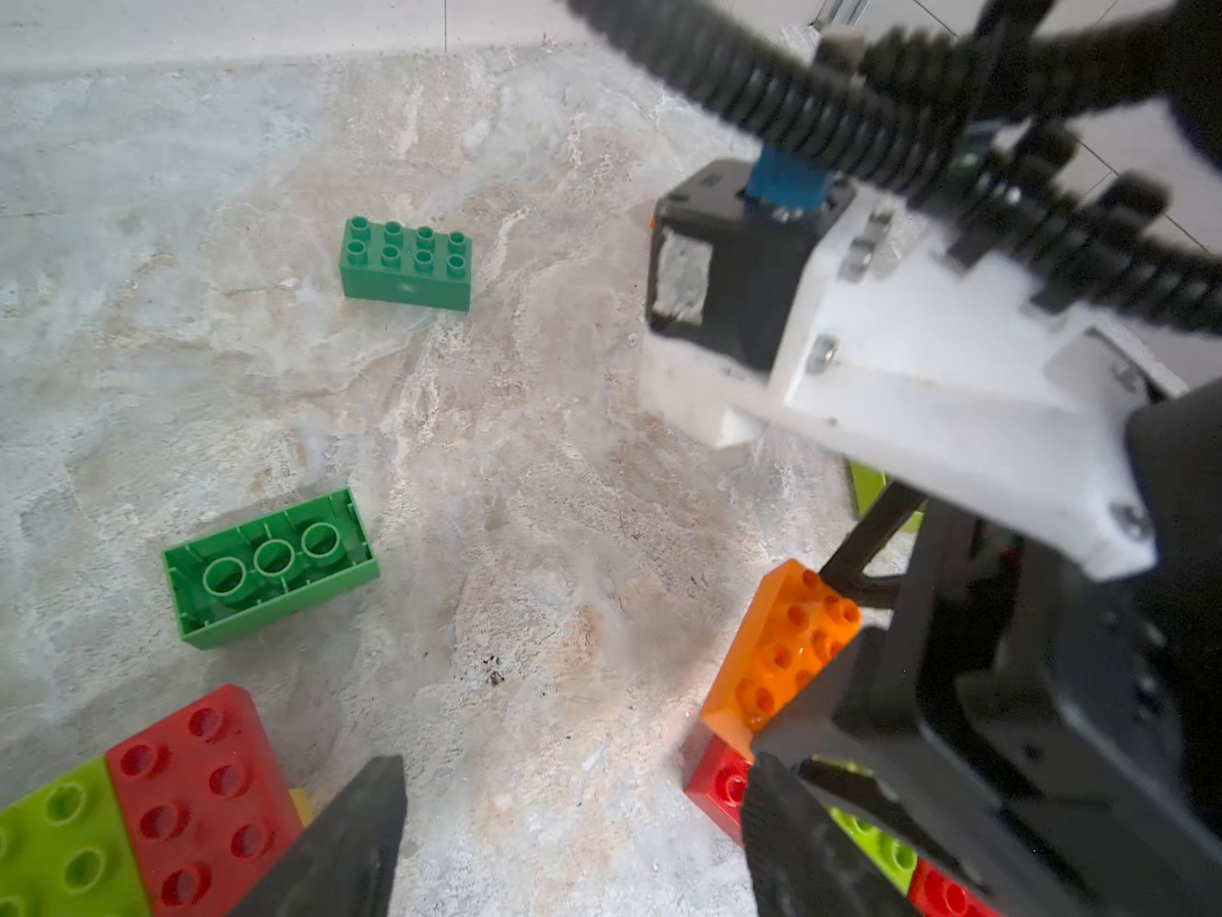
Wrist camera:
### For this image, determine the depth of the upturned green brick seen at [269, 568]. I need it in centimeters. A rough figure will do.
19

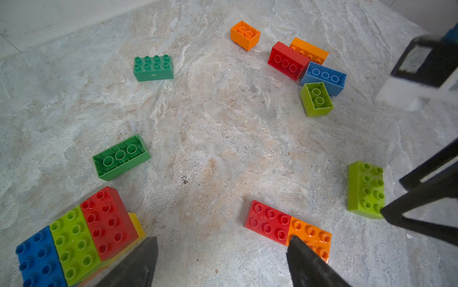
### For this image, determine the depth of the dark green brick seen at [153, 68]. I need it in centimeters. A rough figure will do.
27

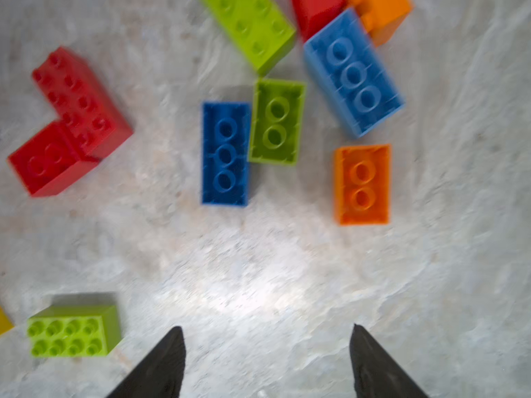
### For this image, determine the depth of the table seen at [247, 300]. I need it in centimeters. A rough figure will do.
19

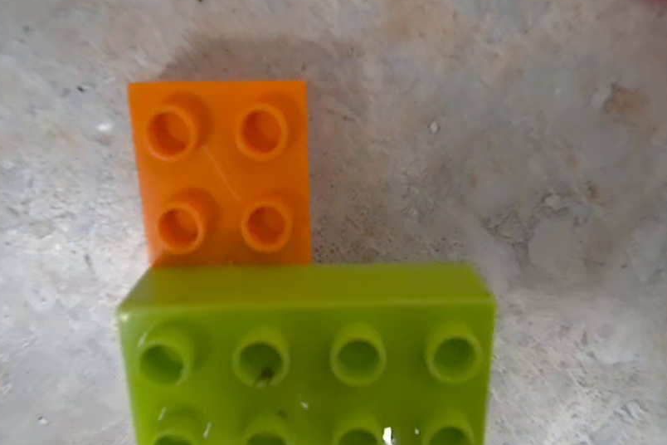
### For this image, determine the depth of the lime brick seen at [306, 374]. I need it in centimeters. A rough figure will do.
10

